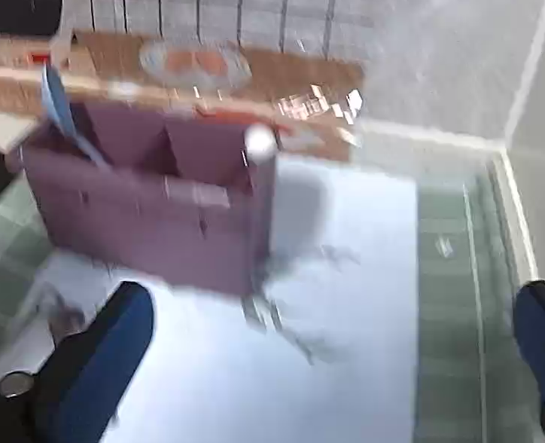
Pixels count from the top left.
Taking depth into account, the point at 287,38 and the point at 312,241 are 18.2 centimetres apart.
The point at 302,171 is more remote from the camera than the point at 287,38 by 6.2 centimetres.
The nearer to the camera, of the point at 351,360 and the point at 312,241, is the point at 351,360.
